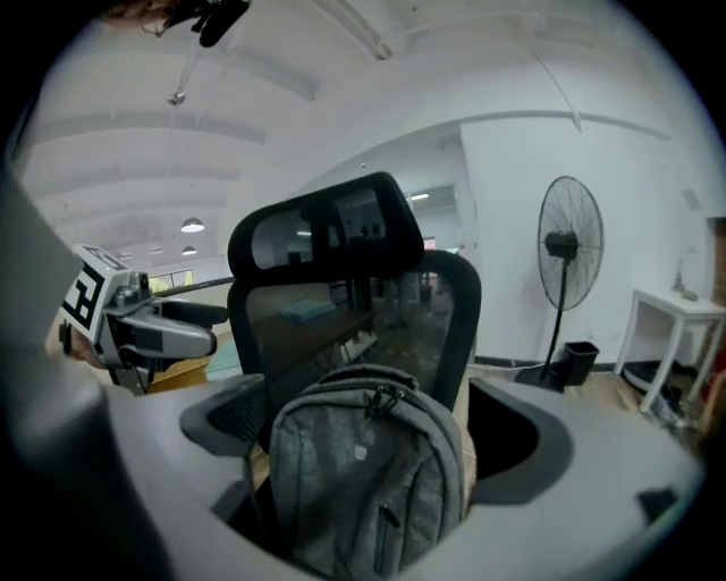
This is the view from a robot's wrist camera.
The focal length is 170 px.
[INFO] foreground pick, pixel 414,297 vs pixel 410,228: pixel 410,228
[INFO] foreground pick, pixel 311,173 vs pixel 379,137: pixel 379,137
[INFO] foreground pick, pixel 301,444 vs pixel 491,177: pixel 301,444
[INFO] sensor-to-pixel 347,194 distance: 0.261 metres
[INFO] Euclidean pixel 491,177–pixel 301,444: 1.745 metres
[INFO] pixel 311,173 → pixel 414,297 length: 2.428 metres
